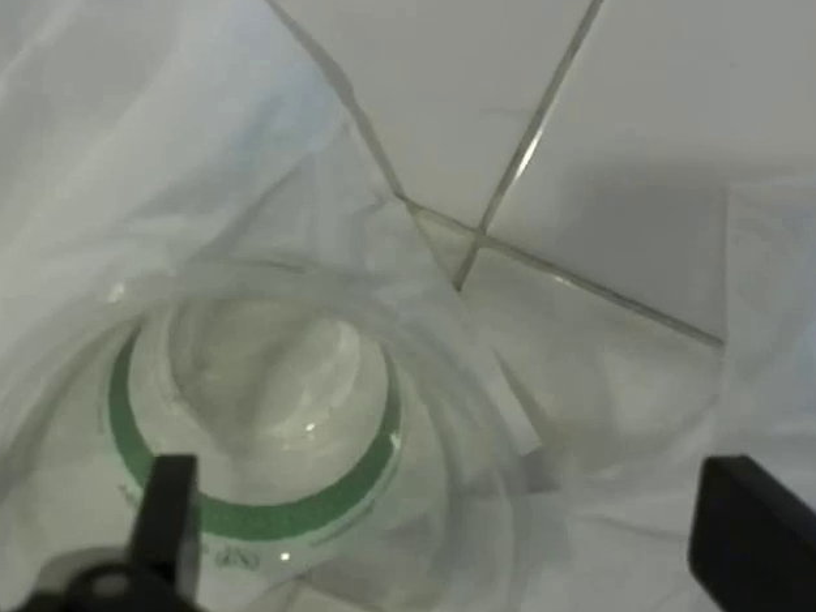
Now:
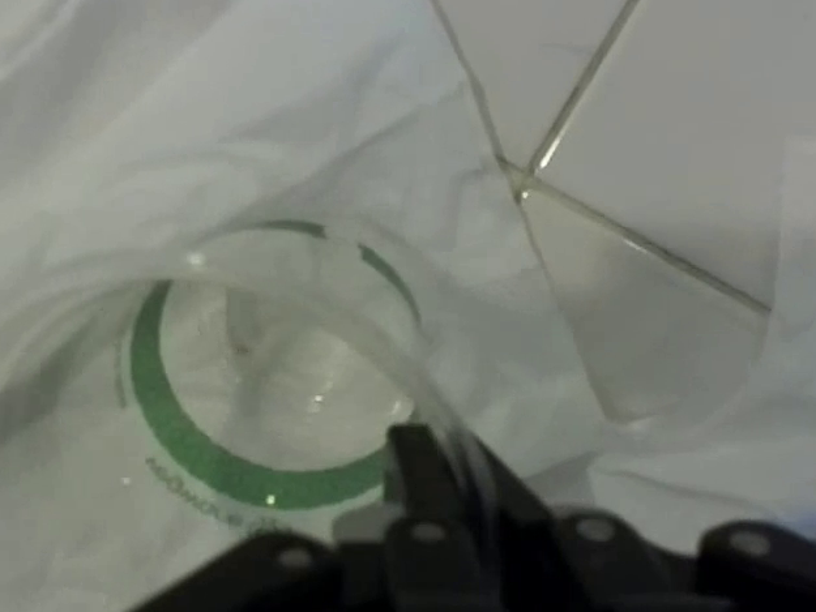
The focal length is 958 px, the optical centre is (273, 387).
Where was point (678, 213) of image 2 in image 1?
[626, 258]
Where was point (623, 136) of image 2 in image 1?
[566, 190]
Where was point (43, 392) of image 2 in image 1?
[22, 484]
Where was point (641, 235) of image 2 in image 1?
[593, 282]
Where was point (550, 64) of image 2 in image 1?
[490, 127]
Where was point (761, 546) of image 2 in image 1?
on the gripper
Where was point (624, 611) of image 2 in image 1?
on the gripper
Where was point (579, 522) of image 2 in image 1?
on the gripper
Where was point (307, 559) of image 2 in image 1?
on the gripper
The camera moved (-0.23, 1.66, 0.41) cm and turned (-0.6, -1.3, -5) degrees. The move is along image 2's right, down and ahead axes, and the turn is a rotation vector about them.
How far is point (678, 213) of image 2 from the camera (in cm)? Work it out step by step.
In image 1: (626, 258)
Lens distortion: small
With the camera's turn undone = (626, 258) rotated by (0.6, 1.3, 5) degrees = (662, 279)
Shift in y = 279 - 213 = 66 px
Pixels from centre = 279 - 387 = -108 px
Depth = (focal length * move down - pixels from centre * move ahead) / shift = (958 * 1.66 - (-108) * 0.41) / 66 = (1590.28 - (-44.28)) / 66 = 1634.56 / 66 = 24.8 cm
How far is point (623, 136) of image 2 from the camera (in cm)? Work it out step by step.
In image 1: (566, 190)
Lens distortion: small
With the camera's turn undone = (566, 190) rotated by (0.6, 1.3, 5) degrees = (607, 206)
Shift in y = 206 - 136 = 70 px
Pixels from centre = 206 - 387 = -181 px
Depth = (focal length * move down - pixels from centre * move ahead) / shift = (958 * 1.66 - (-181) * 0.41) / 70 = (1590.28 - (-74.21)) / 70 = 1664.49 / 70 = 23.8 cm
